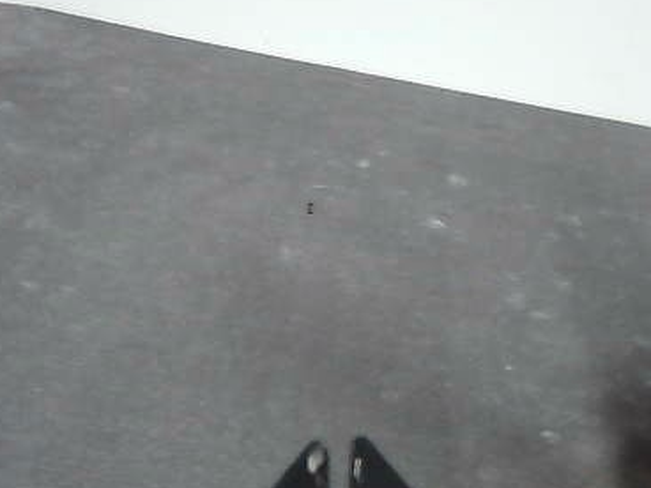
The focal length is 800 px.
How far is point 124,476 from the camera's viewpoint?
0.931ft

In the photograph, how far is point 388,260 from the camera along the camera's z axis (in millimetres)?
445

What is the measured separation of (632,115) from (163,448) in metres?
0.57

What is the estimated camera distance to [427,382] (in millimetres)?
356

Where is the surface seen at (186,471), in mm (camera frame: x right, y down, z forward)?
(-50, 83, 291)

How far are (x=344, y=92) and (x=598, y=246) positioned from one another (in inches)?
10.57

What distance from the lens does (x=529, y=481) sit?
313mm

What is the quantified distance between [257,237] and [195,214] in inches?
1.55

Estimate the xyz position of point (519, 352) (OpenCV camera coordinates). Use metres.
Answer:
(0.094, 0.053, 0.387)

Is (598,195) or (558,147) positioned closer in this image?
(598,195)

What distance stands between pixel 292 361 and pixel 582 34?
46.4 centimetres

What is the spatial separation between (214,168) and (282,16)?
9.44 inches

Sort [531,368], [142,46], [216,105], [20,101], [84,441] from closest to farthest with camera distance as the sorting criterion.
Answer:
[84,441] → [531,368] → [20,101] → [216,105] → [142,46]

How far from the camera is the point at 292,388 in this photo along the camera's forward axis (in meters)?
0.34

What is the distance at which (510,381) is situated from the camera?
366mm

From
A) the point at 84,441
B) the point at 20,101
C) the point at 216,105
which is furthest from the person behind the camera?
the point at 216,105

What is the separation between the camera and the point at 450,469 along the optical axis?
1.021 feet

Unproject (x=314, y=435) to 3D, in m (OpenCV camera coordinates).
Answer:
(-0.005, 0.076, 0.317)

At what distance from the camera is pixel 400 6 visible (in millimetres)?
684

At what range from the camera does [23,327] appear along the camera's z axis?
34.5 cm

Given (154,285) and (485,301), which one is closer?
(154,285)

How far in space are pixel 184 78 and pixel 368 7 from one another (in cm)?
16.9
